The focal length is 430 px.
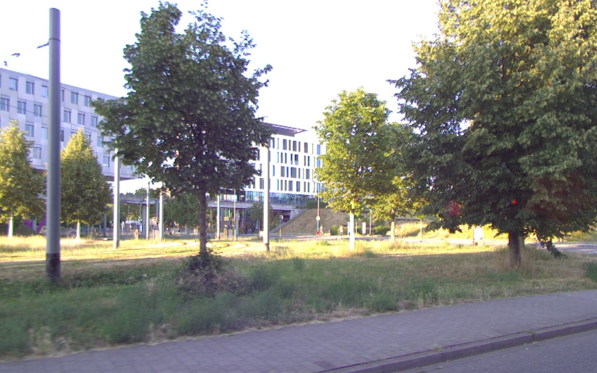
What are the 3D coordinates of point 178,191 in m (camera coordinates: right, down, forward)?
(-2.32, 0.08, 8.22)

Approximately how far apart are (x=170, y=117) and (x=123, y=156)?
5.84ft

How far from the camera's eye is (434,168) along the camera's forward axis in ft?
46.1

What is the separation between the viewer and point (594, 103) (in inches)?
533

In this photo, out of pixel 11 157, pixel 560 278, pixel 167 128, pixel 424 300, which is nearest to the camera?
pixel 167 128

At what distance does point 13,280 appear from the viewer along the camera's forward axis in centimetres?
907

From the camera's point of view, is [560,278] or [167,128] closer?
[167,128]

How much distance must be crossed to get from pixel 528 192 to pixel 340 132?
11.0 metres

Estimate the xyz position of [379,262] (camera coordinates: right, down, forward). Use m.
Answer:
(3.10, 2.83, 16.88)

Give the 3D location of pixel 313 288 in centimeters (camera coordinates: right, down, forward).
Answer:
(30, 212, 932)

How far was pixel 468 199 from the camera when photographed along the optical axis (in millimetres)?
15122

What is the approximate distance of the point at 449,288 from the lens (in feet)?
31.8

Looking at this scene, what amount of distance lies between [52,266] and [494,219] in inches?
491

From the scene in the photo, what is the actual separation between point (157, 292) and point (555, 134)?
12.0 meters

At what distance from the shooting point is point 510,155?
13162mm

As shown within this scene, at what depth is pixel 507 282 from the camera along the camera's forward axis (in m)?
11.0

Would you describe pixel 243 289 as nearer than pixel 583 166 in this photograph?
Yes

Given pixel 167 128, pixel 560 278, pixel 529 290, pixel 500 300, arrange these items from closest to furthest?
pixel 167 128
pixel 500 300
pixel 529 290
pixel 560 278

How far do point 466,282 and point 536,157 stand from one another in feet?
14.2

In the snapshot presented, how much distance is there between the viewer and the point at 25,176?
3490 cm

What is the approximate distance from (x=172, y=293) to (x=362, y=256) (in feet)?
41.8

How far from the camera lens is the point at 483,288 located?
378 inches

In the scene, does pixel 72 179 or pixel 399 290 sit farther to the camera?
pixel 72 179
